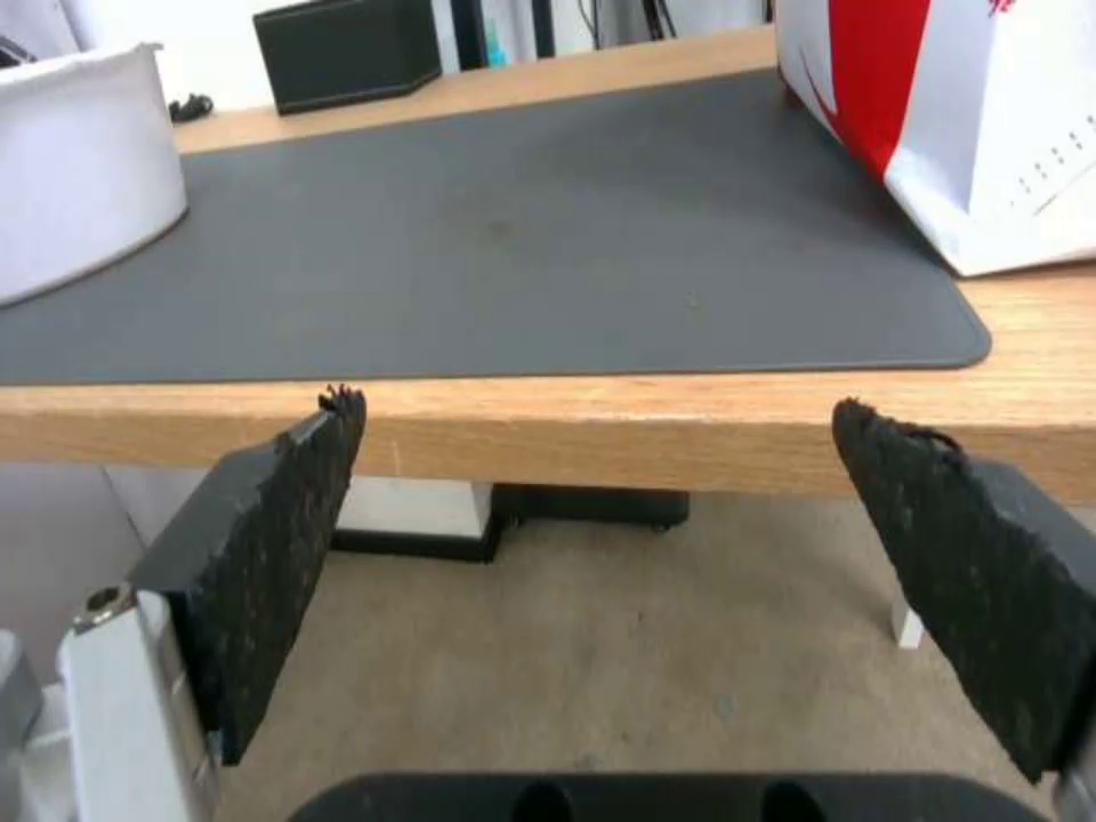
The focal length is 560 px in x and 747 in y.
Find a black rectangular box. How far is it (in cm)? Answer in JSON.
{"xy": [332, 53], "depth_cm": 71.8}
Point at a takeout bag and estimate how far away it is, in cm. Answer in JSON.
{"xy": [960, 98], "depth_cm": 20.3}
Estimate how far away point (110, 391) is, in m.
0.282
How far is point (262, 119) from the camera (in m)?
0.779
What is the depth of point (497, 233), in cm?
33.4
